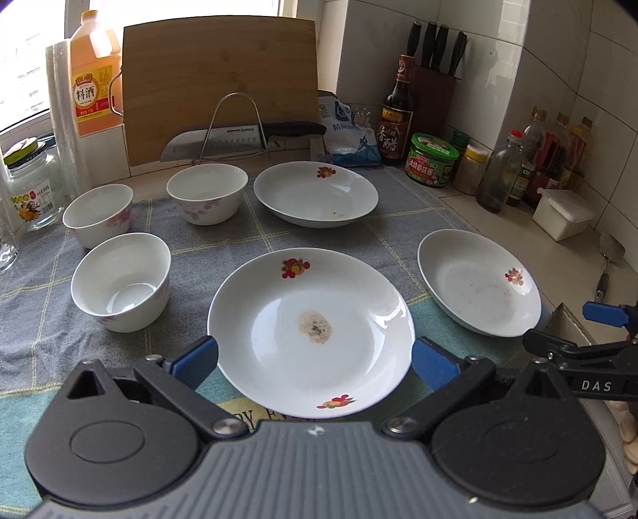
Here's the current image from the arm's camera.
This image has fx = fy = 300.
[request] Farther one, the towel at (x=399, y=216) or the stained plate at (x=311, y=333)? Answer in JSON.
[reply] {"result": "towel"}
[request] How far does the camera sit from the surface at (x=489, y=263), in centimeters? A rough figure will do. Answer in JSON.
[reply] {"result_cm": 37}
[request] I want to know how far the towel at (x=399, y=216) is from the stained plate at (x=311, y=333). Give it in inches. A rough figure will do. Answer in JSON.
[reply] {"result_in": 10}
